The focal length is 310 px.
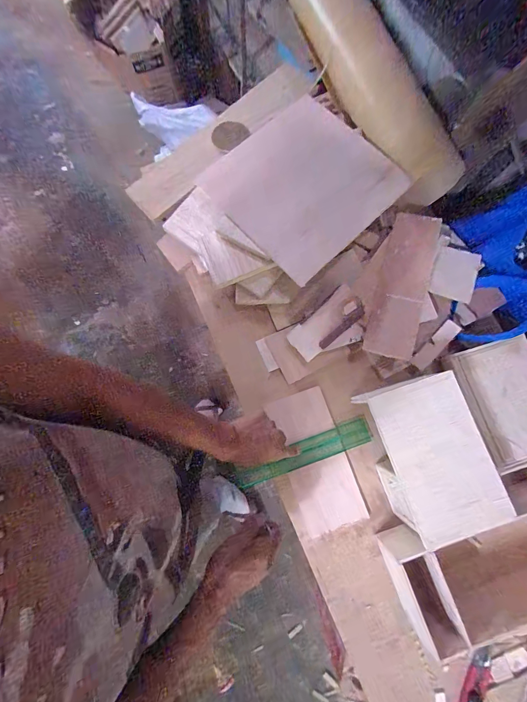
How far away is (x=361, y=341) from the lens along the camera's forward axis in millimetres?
579

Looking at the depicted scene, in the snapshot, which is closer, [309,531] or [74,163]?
[309,531]

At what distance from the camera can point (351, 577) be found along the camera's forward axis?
543mm

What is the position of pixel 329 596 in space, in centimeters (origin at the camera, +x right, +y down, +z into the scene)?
(11.7, 43.4, 54.0)

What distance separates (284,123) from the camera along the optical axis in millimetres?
609

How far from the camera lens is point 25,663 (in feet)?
0.546

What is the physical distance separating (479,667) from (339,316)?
629mm

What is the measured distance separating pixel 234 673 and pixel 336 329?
1479 millimetres

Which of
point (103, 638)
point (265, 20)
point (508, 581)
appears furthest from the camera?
point (265, 20)

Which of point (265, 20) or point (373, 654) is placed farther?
point (265, 20)

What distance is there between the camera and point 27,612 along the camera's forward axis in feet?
0.572

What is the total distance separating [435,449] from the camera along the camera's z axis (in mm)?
462

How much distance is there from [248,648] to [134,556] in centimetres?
139.8

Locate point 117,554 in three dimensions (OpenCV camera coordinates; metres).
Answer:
(-0.121, 0.170, 0.255)

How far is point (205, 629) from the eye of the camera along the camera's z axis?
4.042 ft

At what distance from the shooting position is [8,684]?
15.7 cm

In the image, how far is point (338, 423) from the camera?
1.915 feet

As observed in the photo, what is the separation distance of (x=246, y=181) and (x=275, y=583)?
4.695 ft

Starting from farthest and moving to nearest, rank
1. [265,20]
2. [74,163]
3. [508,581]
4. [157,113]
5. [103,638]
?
[74,163]
[157,113]
[265,20]
[508,581]
[103,638]

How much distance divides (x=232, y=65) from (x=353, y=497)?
1647 mm

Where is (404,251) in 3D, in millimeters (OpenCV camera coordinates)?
(268, -188, 593)

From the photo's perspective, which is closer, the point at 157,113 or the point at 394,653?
the point at 394,653

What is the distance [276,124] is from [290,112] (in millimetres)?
43
